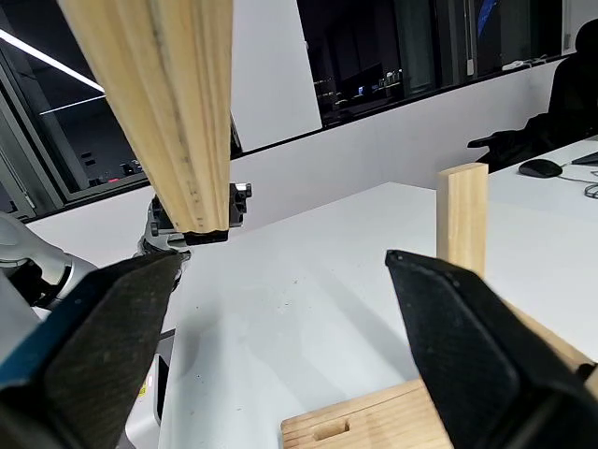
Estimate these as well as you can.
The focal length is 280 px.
- Distance, the surface at <174, 368> to the surface at <309, 387>? I need it in cm. Just the number.
= 23.6
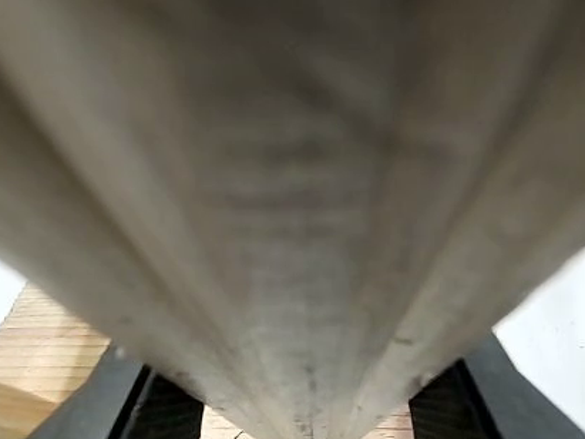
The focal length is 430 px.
- Distance, the surface at <12, 260> to the surface at <123, 416>? I need it in cm. Just the number.
= 2.7
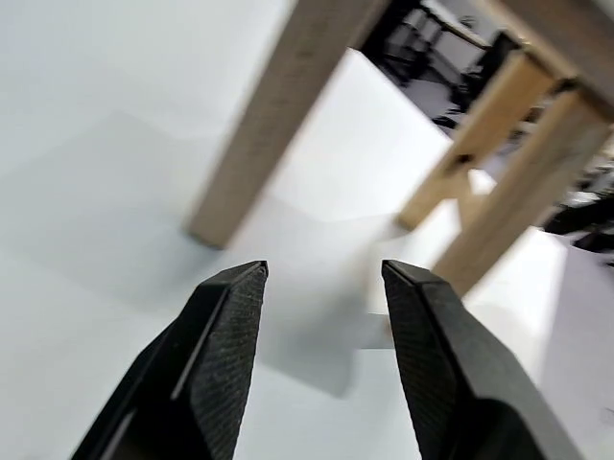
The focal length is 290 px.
- Distance, the surface at <469, 324> to the surface at <440, 288>? I need it in cm. Just the number.
= 1.2
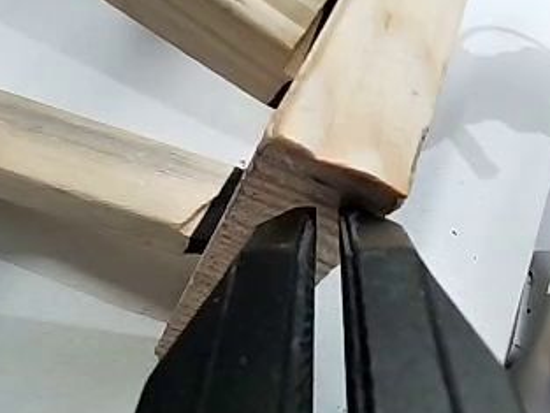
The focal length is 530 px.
- Distance, the surface at <13, 246> to the surface at <23, 287>? I need it in cm. Just the number.
= 1.7
